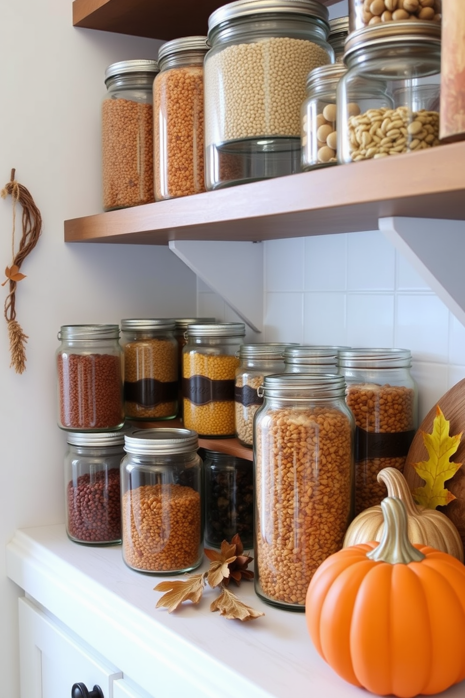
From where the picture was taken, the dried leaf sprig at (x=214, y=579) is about 4.3 feet away.
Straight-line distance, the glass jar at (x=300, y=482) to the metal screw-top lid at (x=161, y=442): 0.7 feet.
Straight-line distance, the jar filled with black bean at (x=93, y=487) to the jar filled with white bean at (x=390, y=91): 2.2 feet.
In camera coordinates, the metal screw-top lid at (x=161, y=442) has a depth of 4.5 feet.
